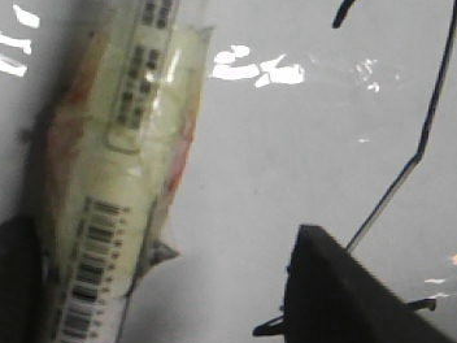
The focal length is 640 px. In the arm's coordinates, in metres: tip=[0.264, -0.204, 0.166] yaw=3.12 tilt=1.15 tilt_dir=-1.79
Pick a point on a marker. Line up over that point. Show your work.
Marker: pixel (153, 60)
Where the gripper would land: (163, 268)
Gap right in the picture ≈ -0.015 m
Gap up in the picture ≈ 0.019 m
Picture right, in the arm's axes = (cos(yaw), sin(yaw)) = (cos(3.12), sin(3.12)) = (-1.000, 0.022)
Picture up, in the arm's axes = (-sin(yaw), cos(yaw)) = (-0.022, -1.000)
Move = gap right × picture right + gap up × picture up = -0.015 × (-1.000, 0.022) + 0.019 × (-0.022, -1.000) = (0.015, -0.019) m
New position = tip + move = (0.264, -0.204) + (0.015, -0.019) = (0.279, -0.223) m
Distance to move = √(0.015² + (-0.019)²) = 0.024 m
Lined up to begin with (within 0.02 m)? 0.024 ≥ 0.02, so no
